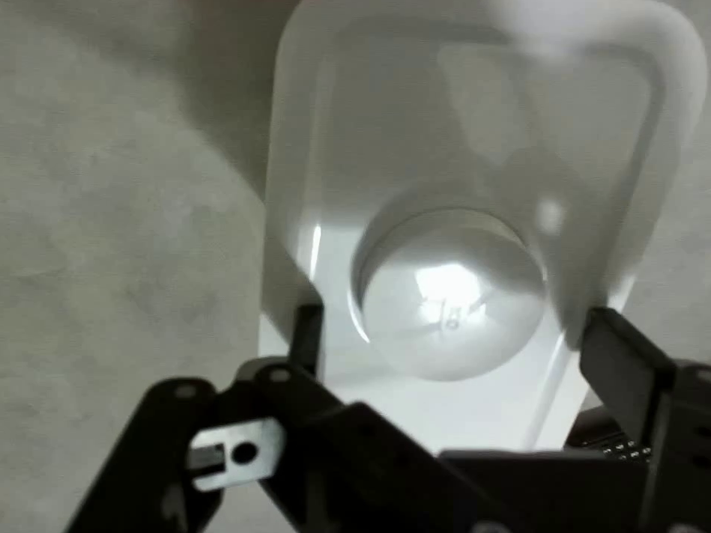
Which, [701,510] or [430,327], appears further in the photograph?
[430,327]

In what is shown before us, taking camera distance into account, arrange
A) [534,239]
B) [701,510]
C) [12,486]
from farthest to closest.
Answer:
1. [12,486]
2. [534,239]
3. [701,510]

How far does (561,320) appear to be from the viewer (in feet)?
0.570

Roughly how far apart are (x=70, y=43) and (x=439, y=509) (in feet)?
0.938

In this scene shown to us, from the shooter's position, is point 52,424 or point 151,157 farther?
point 52,424

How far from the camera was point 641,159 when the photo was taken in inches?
6.02

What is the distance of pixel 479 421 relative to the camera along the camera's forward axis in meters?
0.192

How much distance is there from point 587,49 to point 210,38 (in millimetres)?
195

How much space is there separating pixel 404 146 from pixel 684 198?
25.3 centimetres

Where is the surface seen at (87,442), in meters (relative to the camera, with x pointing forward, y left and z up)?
(0.395, 0.192, -0.127)

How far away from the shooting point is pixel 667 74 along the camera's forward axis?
142 millimetres

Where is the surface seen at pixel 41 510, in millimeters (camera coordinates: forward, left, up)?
(425, 242, -188)

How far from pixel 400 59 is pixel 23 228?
0.269m

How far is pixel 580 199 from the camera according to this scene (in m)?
0.159

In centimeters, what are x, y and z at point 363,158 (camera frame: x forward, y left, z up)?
(15.0, -0.2, 3.0)

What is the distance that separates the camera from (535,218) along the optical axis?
161 mm

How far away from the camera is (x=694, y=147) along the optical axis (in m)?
0.311

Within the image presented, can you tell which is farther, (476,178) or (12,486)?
(12,486)

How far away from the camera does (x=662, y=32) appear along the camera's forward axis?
0.137m

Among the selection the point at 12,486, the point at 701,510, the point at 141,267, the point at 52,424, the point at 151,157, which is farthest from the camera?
the point at 12,486

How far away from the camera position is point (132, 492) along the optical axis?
8.4cm

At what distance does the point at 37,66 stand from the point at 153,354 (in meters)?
0.182

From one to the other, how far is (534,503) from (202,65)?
0.259 meters
